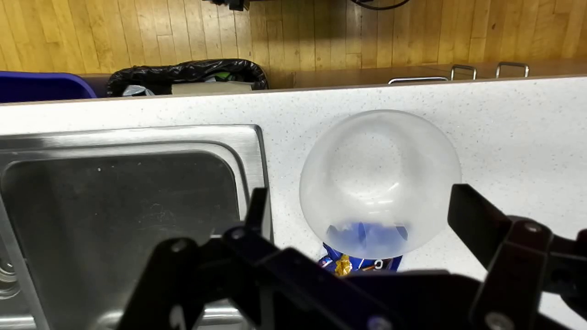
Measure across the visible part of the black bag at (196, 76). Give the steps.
True size ~ 37.0 cm
Edges: (108, 81), (264, 73)
Size in the image = sqrt((264 - 108)**2 + (81 - 73)**2) = 156 px
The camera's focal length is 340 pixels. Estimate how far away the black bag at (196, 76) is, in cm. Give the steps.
Distance = focal length * true size / size in the image = 340 * 37.0 / 156 = 80.6 cm
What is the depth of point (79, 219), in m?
0.57
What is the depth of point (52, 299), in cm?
54.2
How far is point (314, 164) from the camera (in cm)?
44.7
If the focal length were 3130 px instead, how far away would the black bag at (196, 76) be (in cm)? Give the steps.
Distance = focal length * true size / size in the image = 3130 * 37.0 / 156 = 742.4 cm
